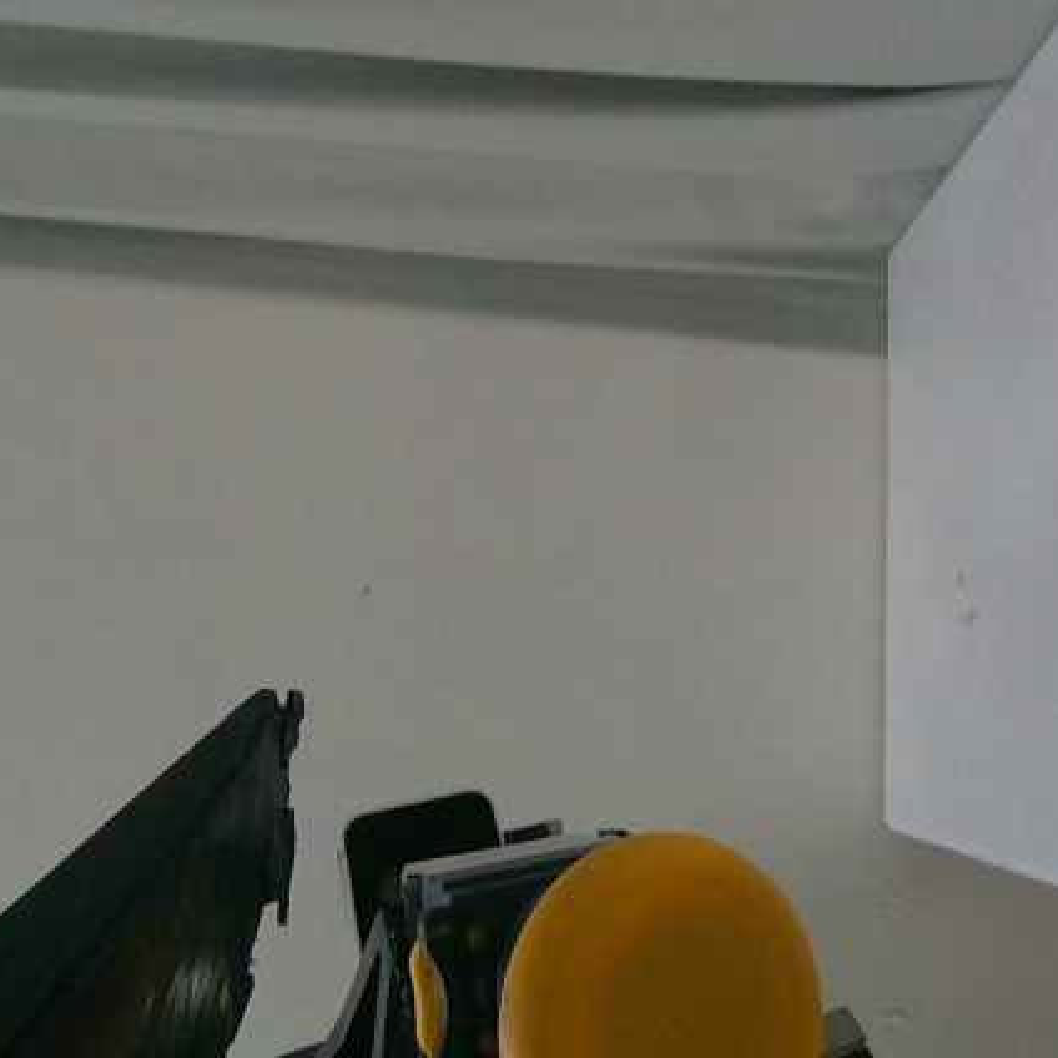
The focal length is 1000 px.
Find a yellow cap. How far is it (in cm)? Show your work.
Pixel: (664, 951)
Opposite edges: (517, 945), (809, 945)
Size in pixels = 809 - 517 = 292 px
Actual size ~ 3.0 cm
Depth = focal length * actual size / size in pixels = 1000 * 3.0 / 292 = 10.3 cm
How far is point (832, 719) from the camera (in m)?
0.790
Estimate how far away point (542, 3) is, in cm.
51.5
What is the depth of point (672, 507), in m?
0.814
